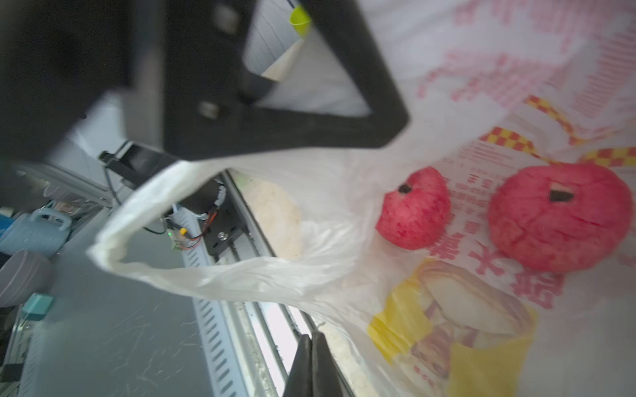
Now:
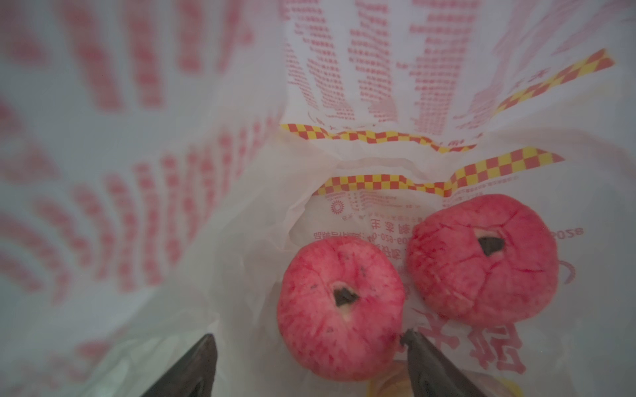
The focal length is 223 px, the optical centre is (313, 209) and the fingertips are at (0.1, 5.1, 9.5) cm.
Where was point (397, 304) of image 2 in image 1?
[432, 194]
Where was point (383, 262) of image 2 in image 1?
[433, 174]
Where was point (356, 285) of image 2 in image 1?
[412, 182]
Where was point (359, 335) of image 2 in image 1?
[405, 204]
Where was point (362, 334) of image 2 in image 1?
[406, 204]
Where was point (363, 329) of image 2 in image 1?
[408, 202]
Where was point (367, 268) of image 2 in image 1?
[421, 174]
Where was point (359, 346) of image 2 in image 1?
[404, 209]
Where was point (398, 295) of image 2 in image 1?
[435, 191]
